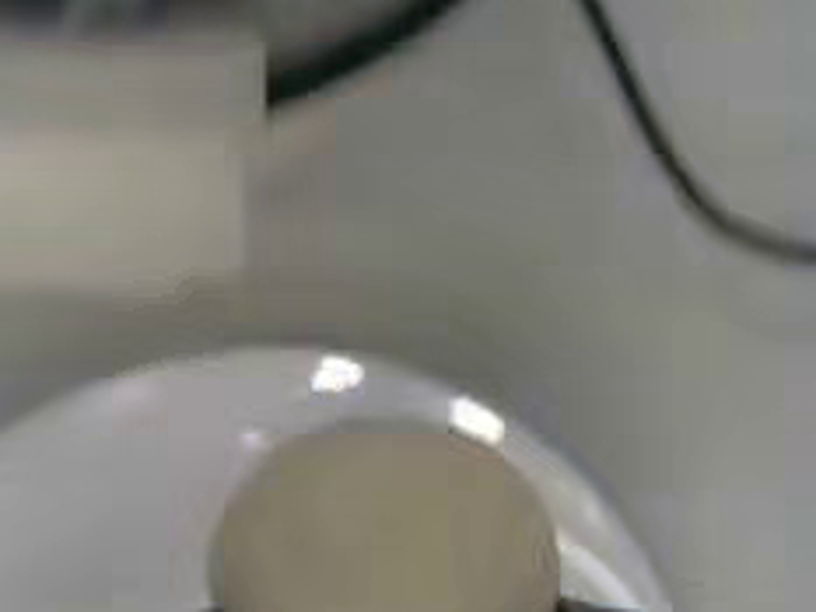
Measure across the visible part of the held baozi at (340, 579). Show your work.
Physical size ~ 6.8 cm
Edges: (211, 582), (558, 575)
Apparent size = sqrt((558 - 211)**2 + (582 - 575)**2) = 347 px
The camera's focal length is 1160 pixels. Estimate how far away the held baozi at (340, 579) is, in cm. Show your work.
Distance from the camera = focal length * physical size / apparent size = 1160 * 6.8 / 347 = 22.7 cm
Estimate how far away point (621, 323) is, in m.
0.436
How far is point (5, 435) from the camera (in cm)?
37.0
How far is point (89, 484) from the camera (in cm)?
38.0
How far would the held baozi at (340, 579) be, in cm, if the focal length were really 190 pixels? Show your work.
Distance from the camera = focal length * physical size / apparent size = 190 * 6.8 / 347 = 3.7 cm
